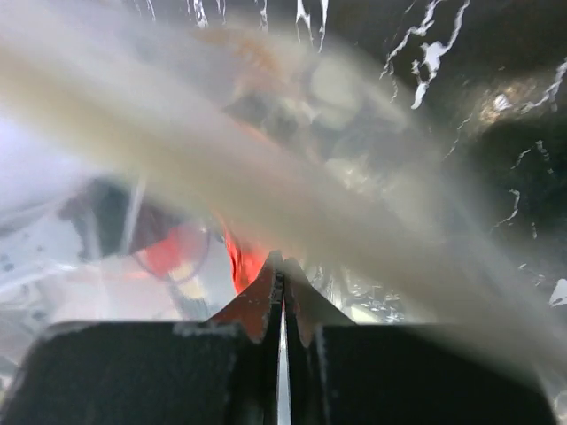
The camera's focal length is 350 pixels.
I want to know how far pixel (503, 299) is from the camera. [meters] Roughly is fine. 0.14
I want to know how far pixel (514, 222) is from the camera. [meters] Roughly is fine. 0.13
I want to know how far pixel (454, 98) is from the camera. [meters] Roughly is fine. 0.13
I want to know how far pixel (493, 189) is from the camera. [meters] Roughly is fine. 0.13
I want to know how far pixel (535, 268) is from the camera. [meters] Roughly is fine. 0.13
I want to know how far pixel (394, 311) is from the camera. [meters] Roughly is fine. 0.21
